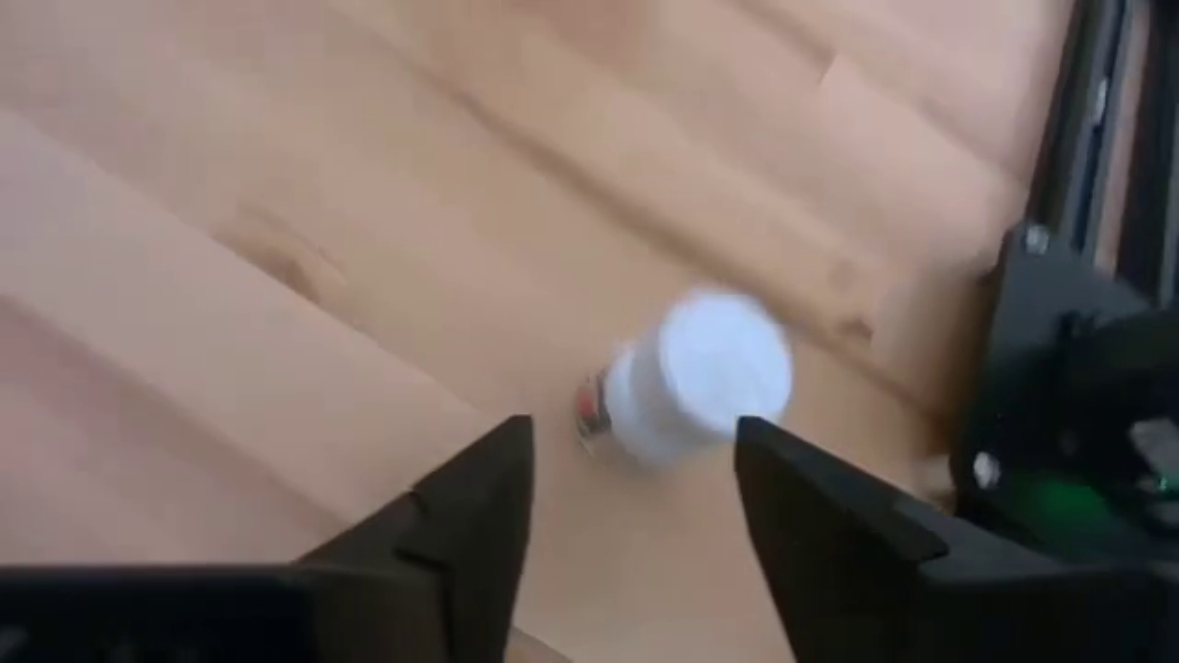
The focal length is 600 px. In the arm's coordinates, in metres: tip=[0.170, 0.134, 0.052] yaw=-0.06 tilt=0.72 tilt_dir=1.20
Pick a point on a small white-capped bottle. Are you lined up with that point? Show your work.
Small white-capped bottle: pixel (686, 380)
Spot straight below the gripper: (558, 473)
Offset right in the picture: about 0.012 m
Offset up in the picture: about 0.014 m
Picture right, in the arm's axes = (cos(yaw), sin(yaw)) = (cos(-0.06), sin(-0.06)) = (0.998, -0.060)
Picture up, in the arm's axes = (-sin(yaw), cos(yaw)) = (0.060, 0.998)
Move = offset right * picture right + offset up * picture up = 0.012 * (0.998, -0.060) + 0.014 * (0.060, 0.998) = (0.013, 0.013) m
Target = tip + move = (0.170, 0.134) + (0.013, 0.013) = (0.183, 0.147) m
Length of the move = sqrt(0.013^2 + 0.013^2) = 0.018 m
Lined up (within 0.02 m)? 0.018 < 0.02, so yes
